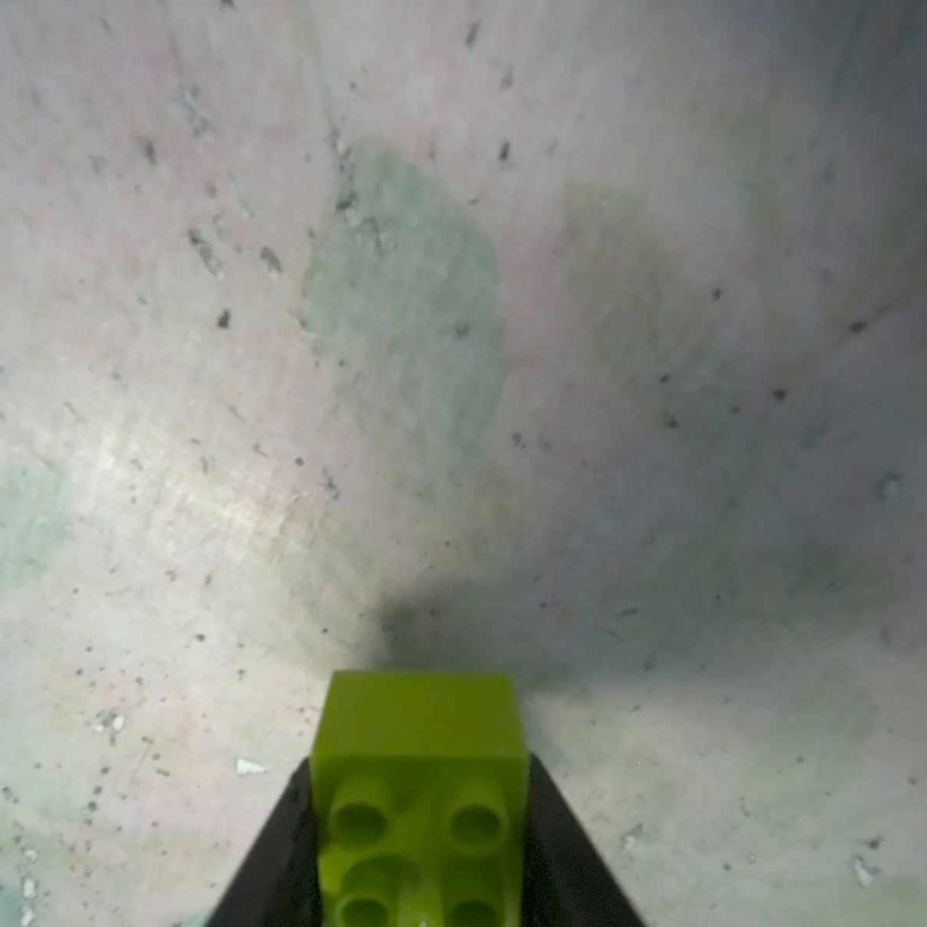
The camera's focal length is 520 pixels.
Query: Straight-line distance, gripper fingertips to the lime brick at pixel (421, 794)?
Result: 18 mm
